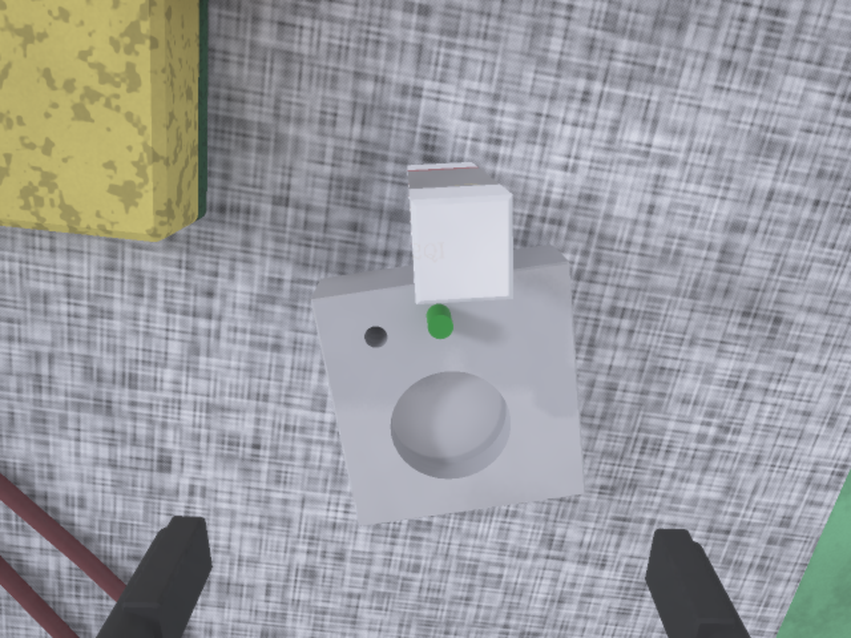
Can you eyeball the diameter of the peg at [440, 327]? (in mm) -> 6 millimetres
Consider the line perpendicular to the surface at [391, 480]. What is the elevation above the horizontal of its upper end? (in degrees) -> 90°
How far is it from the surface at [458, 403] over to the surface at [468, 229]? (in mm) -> 74 millimetres
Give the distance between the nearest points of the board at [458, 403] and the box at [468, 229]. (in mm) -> 7 millimetres
